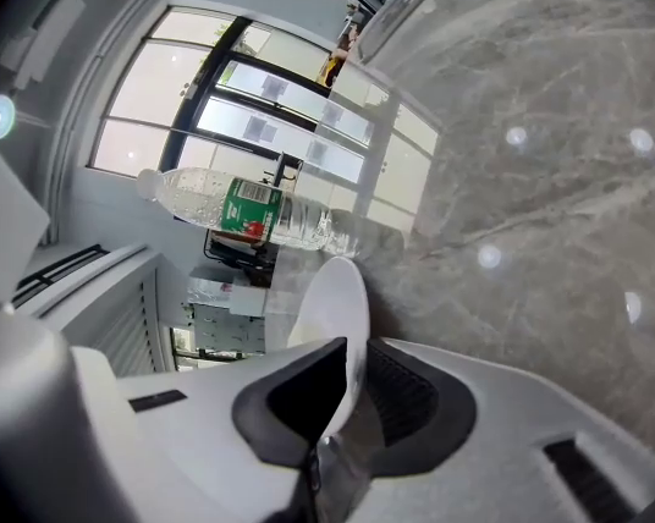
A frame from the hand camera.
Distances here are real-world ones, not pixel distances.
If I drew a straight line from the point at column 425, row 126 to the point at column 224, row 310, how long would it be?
334.7 centimetres

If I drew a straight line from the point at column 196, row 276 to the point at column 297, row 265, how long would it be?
297.2 centimetres

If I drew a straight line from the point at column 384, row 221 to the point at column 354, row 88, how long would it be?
32.6 centimetres

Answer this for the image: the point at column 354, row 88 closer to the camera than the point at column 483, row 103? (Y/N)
N

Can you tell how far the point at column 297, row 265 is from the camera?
34.6 centimetres

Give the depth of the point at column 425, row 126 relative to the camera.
10.4 centimetres

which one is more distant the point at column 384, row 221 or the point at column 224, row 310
the point at column 224, row 310

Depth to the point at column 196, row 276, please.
257.7 centimetres

